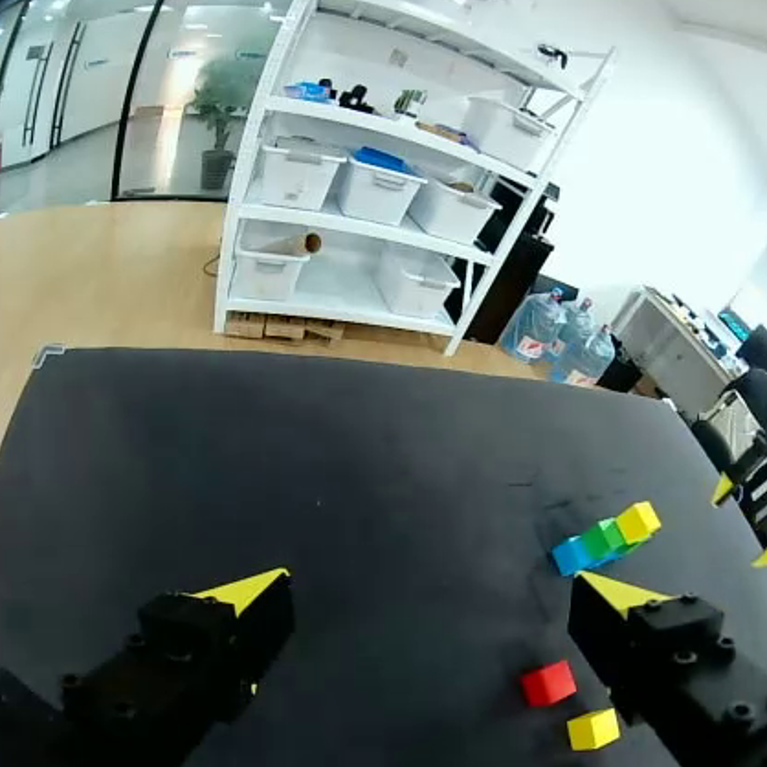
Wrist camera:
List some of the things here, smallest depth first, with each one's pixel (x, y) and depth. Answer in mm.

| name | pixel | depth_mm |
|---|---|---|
| yellow cube | [591, 731] | 222 |
| red cube | [549, 685] | 240 |
| yellow cube | [639, 522] | 324 |
| green cube | [604, 540] | 332 |
| white metal shelf | [377, 123] | 1021 |
| white plastic bin | [300, 173] | 1033 |
| white plastic bin | [501, 131] | 1079 |
| white plastic bin | [375, 193] | 1183 |
| white metal shelf | [329, 219] | 1188 |
| cardboard tube | [309, 243] | 1253 |
| white plastic bin | [257, 274] | 1287 |
| white plastic bin | [444, 211] | 1336 |
| white metal shelf | [327, 287] | 1578 |
| white plastic bin | [417, 283] | 1580 |
| plastic water bottle | [578, 325] | 1959 |
| plastic water bottle | [582, 364] | 2000 |
| plastic water bottle | [536, 323] | 2012 |

